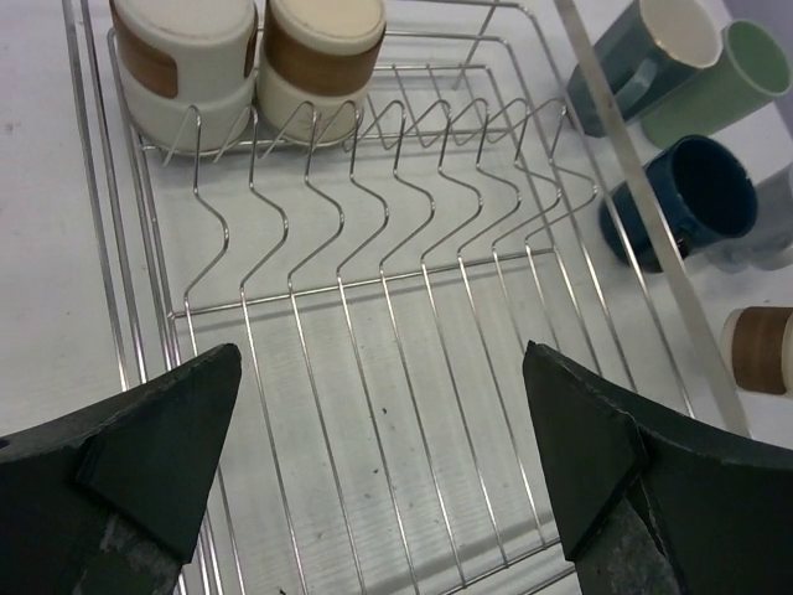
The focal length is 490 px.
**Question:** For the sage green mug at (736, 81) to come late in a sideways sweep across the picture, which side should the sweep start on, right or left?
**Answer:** left

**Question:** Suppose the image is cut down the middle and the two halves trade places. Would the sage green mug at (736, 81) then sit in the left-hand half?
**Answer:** yes

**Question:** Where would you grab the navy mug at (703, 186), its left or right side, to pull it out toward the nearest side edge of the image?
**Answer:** right

